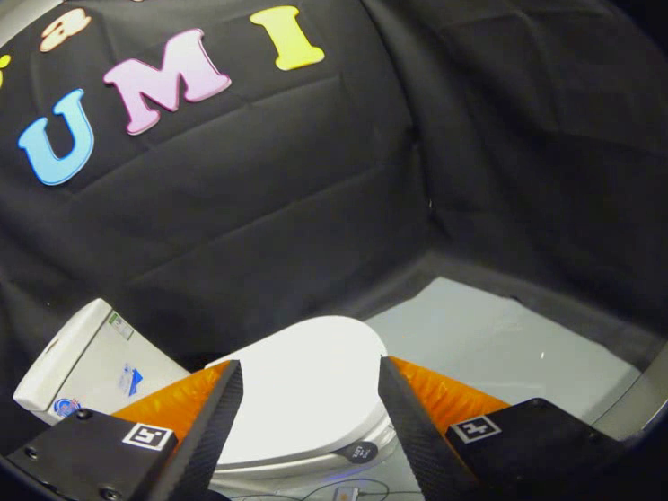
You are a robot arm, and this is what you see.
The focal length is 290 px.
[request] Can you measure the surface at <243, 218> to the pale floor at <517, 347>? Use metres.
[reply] 0.915 m.
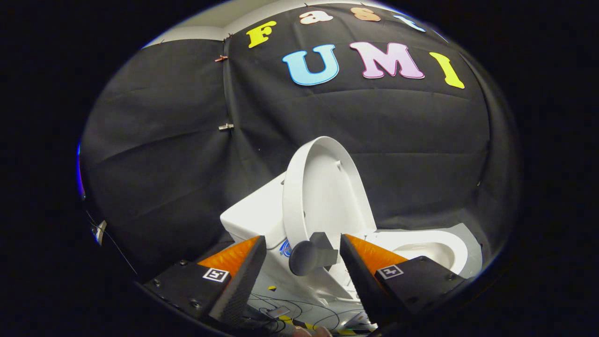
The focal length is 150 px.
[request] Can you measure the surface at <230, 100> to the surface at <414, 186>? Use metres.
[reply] 1.424 m.
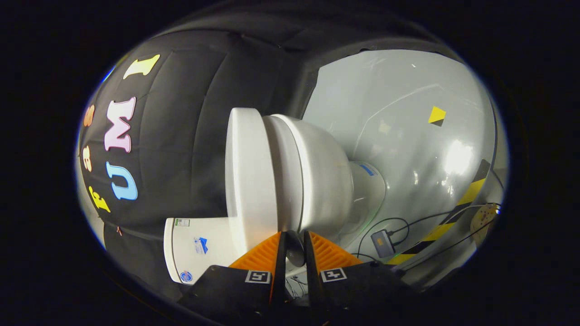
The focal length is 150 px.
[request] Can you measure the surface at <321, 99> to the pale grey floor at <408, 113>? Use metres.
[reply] 0.428 m.
